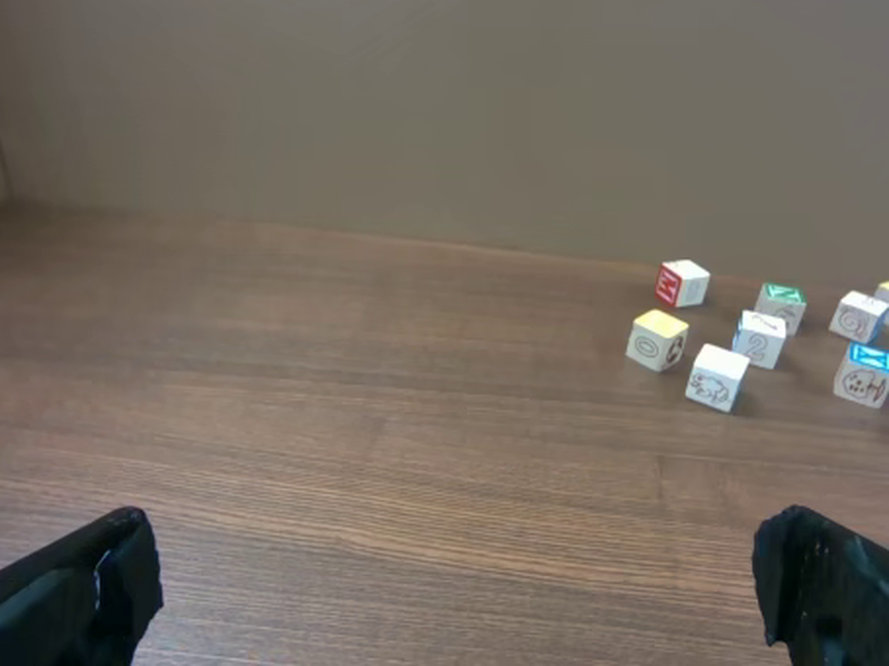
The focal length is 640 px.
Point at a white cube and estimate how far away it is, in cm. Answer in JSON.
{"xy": [721, 366], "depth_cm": 41.1}
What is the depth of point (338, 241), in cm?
61.7
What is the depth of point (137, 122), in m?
0.607
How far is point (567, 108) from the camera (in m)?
0.556
